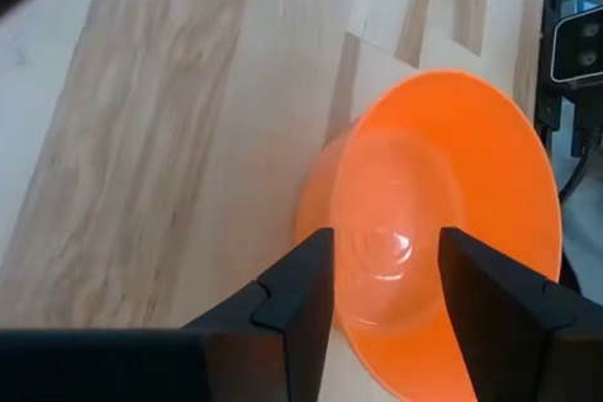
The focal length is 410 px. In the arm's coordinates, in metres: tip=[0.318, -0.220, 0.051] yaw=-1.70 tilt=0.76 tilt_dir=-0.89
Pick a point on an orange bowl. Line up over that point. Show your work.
Orange bowl: pixel (438, 162)
Spot straight below the gripper: (295, 249)
Gap right in the image ≈ 0.070 m
Gap up in the image ≈ 0.040 m
Image right, in the arm's axes = (cos(yaw), sin(yaw)) = (cos(-1.70), sin(-1.70)) = (-0.129, -0.992)
Image up, in the arm's axes = (-sin(yaw), cos(yaw)) = (0.992, -0.129)
Move = gap right · image right + gap up · image up = 0.070 · (-0.129, -0.992) + 0.040 · (0.992, -0.129) = (0.031, -0.075) m
Target = tip + move = (0.318, -0.220) + (0.031, -0.075) = (0.349, -0.295) m
Distance to move = √(0.031² + (-0.075)²) = 0.081 m
Already lined up (within 0.02 m)? 0.081 ≥ 0.02, so no
